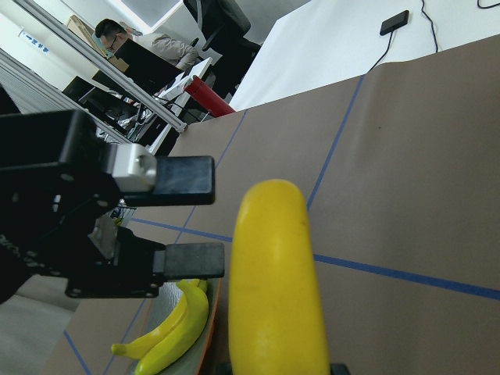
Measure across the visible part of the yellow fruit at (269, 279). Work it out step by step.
Real size ≈ 3.6 cm
Edge pixels: (229, 282), (315, 276)
Size in the image = √((315 - 229)² + (282 - 276)²) = 86 px
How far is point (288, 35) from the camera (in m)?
1.424
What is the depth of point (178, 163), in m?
0.155
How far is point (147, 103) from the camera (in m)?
1.266
